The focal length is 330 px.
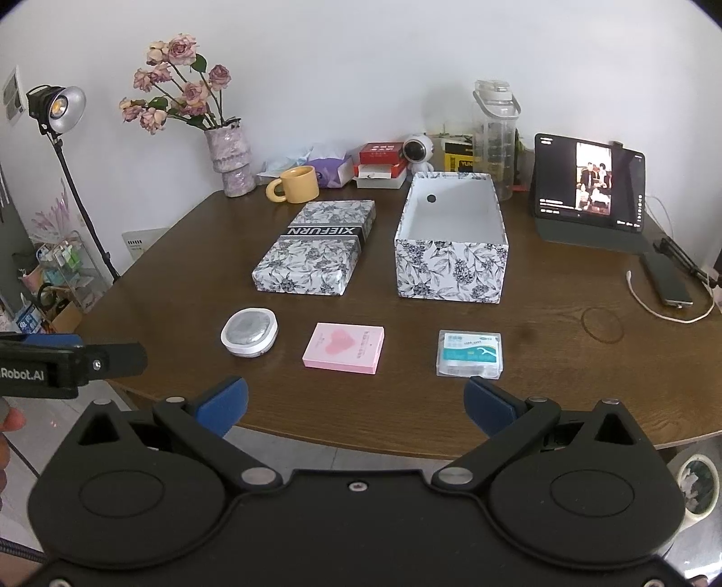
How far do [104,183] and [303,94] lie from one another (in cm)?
109.4

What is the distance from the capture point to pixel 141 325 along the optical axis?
0.550 meters

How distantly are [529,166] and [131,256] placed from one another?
5.738 feet

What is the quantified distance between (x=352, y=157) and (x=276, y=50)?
39.6cm

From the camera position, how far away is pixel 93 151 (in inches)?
42.77

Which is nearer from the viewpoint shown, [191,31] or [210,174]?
[191,31]

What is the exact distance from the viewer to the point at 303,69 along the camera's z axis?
76.6 cm

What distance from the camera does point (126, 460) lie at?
0.051 metres

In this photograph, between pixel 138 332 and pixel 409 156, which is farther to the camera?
pixel 409 156

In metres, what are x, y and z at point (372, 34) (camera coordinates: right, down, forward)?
(0.045, -0.664, 0.661)

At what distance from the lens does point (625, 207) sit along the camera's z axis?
54.1cm

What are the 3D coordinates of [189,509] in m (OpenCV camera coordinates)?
(-0.028, 0.035, 0.043)

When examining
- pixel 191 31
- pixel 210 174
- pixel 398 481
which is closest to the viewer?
pixel 398 481

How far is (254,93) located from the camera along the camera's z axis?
2.756ft

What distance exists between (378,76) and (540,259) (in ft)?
1.995

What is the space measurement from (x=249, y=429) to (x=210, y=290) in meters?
0.319

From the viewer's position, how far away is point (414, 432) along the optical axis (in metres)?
0.335

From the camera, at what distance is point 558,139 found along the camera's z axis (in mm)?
562

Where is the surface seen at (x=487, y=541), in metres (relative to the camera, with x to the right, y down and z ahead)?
(0.020, 0.038, 0.039)

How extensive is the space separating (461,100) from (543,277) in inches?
20.75

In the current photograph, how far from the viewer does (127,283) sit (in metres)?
0.684

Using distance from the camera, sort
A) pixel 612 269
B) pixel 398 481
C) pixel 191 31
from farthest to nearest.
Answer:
1. pixel 191 31
2. pixel 612 269
3. pixel 398 481

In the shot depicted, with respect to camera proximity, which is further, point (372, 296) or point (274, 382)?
point (372, 296)
